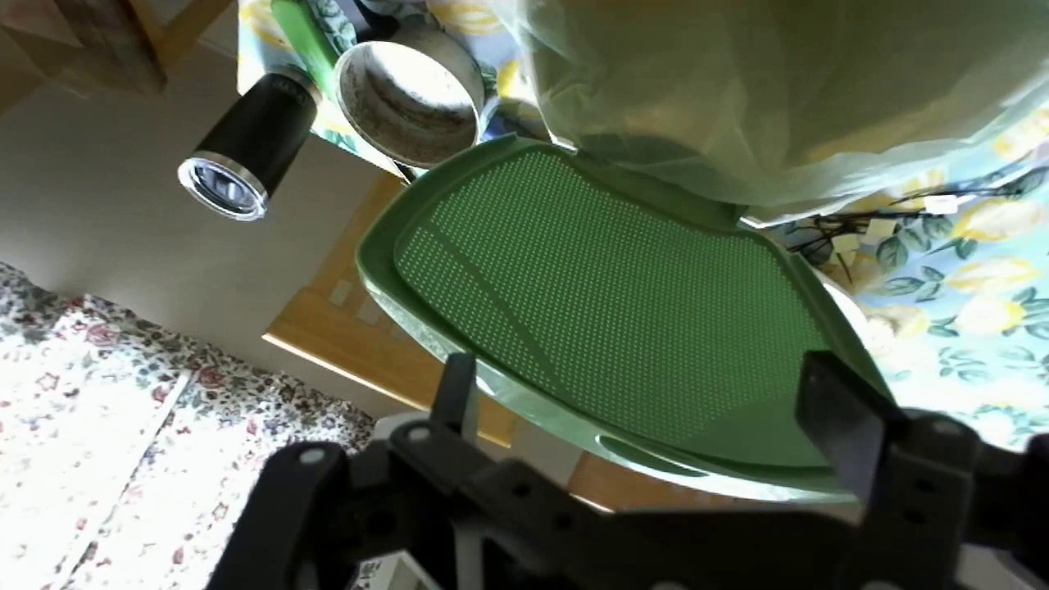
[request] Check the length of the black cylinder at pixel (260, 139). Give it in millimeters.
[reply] 178 mm
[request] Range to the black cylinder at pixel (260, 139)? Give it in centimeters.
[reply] 64 cm
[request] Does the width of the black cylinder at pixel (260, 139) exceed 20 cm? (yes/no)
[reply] no
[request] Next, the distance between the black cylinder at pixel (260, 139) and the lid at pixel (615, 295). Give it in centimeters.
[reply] 49 cm
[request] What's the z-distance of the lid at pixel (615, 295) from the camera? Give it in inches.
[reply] 12 in
